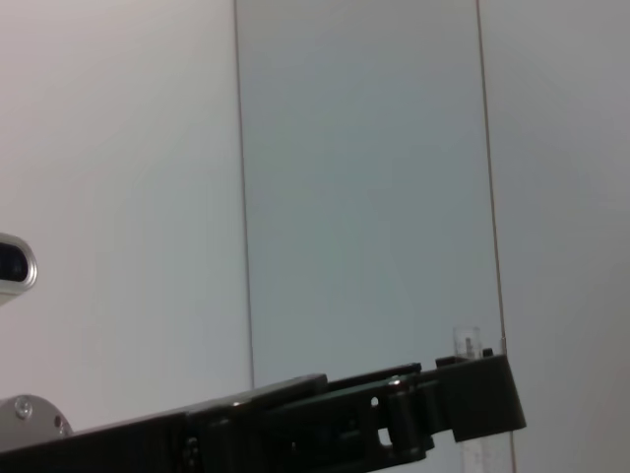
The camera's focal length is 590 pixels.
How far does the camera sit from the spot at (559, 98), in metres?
Maybe 0.480 m.
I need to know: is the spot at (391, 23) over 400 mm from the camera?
yes
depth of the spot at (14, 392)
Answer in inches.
26.9 in, roughly.
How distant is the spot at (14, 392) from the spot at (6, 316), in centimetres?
About 8.6 cm apart.
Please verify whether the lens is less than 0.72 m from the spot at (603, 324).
yes
